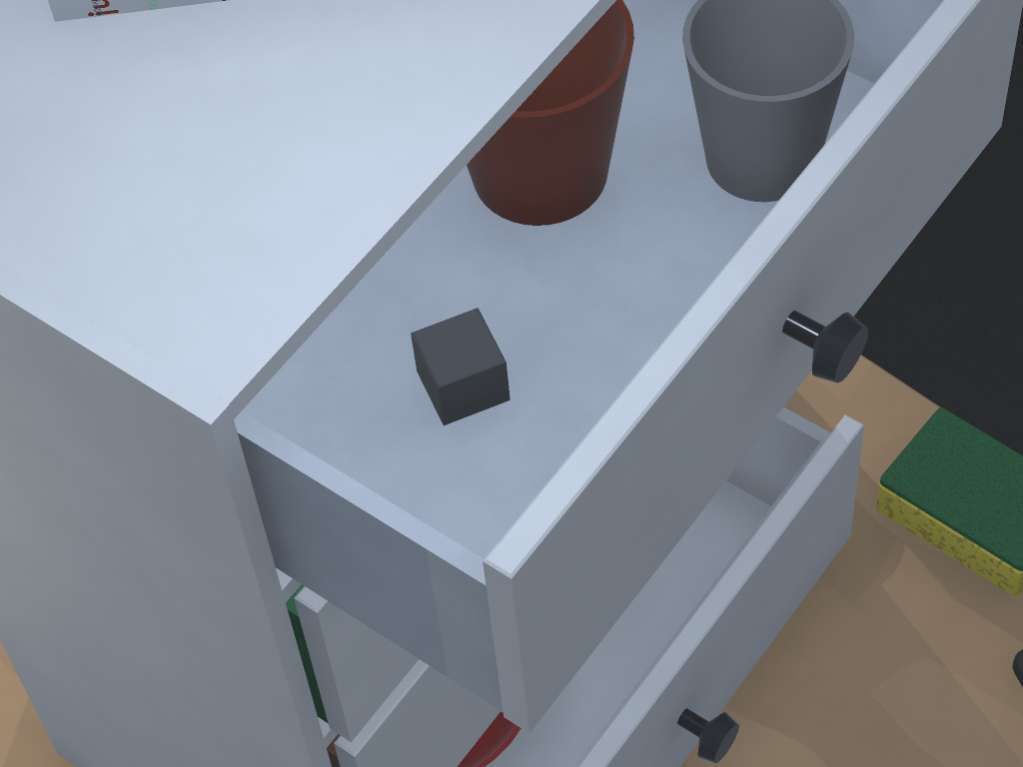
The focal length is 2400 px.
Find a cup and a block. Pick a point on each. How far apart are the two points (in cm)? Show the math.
Cup: at (765, 63), depth: about 103.0 cm
Block: at (461, 367), depth: about 95.6 cm
Difference across the image: about 18.4 cm
Depth difference = 103.0 - 95.6 = 7.4 cm
Total distance = sqrt(difference across the image^2 + depth difference^2) = sqrt(18.4^2 + 7.4^2) = 19.8 cm
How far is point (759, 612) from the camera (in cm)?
130.7
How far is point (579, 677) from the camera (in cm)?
135.7
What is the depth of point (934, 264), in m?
2.595
